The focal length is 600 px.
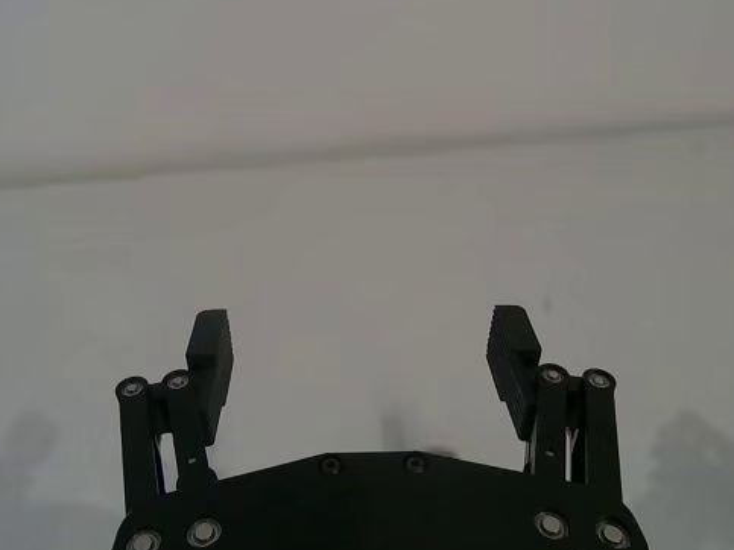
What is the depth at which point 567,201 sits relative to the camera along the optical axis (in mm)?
481

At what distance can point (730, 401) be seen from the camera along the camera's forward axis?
36.6cm

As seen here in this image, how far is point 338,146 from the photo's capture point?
470 millimetres

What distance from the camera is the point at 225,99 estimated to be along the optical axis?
15.97 inches

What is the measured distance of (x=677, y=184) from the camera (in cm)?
52.6

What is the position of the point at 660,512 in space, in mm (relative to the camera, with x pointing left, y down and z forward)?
(-147, 120, 309)

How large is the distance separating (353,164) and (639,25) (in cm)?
24.5

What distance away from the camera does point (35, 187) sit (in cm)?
39.3

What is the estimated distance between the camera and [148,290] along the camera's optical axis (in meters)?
0.351

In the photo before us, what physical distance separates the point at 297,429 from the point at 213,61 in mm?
239

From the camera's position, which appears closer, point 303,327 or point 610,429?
point 610,429

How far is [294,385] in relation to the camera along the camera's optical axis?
12.57 inches

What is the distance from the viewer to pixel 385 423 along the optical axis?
316 mm

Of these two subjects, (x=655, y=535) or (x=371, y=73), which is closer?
(x=655, y=535)

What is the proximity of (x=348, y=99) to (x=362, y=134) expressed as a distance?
3.7 cm

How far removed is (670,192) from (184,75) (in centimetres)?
40.4

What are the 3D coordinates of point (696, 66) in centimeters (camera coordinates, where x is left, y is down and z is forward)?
(-28.5, -18.1, 52.2)

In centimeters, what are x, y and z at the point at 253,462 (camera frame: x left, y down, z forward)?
(5.5, 9.0, 28.7)

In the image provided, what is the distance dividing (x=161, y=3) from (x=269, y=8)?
65 mm

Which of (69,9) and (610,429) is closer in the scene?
(610,429)

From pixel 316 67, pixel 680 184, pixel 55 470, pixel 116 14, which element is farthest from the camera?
pixel 680 184

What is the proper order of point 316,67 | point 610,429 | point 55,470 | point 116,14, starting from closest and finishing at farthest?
point 610,429 < point 55,470 < point 116,14 < point 316,67

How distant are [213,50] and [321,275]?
0.160m
